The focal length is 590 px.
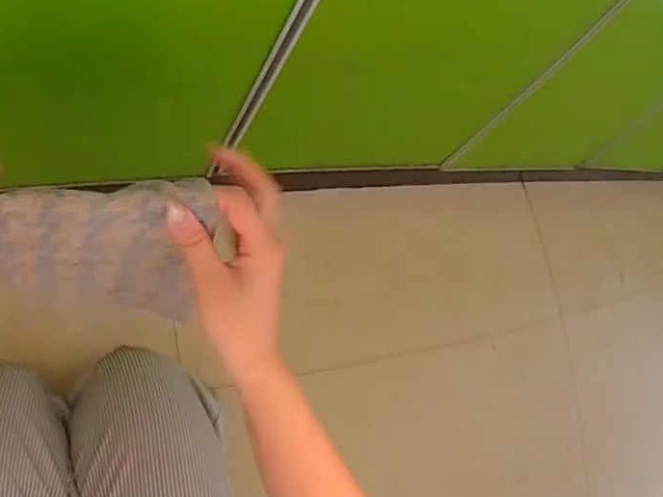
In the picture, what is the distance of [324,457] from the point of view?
38.7 cm

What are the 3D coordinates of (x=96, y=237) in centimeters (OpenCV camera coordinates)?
(-15.0, -0.7, 35.8)

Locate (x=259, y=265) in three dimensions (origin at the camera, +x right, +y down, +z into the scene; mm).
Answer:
(-45, 11, 368)

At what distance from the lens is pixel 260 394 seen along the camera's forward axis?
1.239ft

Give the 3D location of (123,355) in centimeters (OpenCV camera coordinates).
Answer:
(-25.2, 13.4, 68.7)

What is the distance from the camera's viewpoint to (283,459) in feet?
1.249

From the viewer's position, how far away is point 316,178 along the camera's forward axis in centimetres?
79.4

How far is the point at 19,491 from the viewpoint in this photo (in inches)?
19.79

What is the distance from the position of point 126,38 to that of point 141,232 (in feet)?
1.406

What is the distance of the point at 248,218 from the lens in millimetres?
375

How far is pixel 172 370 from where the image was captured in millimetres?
684

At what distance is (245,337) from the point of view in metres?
0.371

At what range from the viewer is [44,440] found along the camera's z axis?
0.563 m
